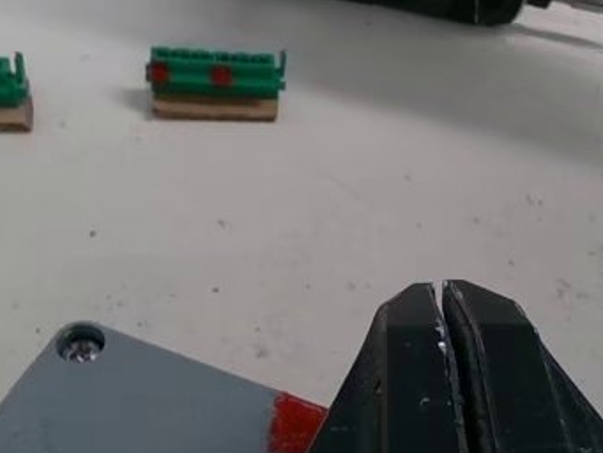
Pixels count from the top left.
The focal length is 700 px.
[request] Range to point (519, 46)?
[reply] approximately 33.4 centimeters
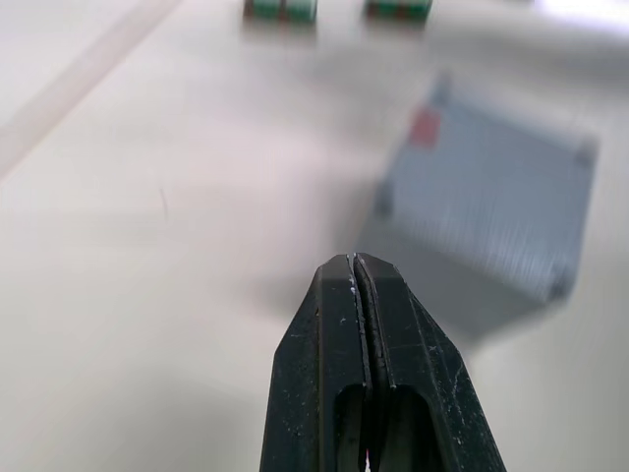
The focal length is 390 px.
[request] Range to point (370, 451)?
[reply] approximately 6.4 centimeters
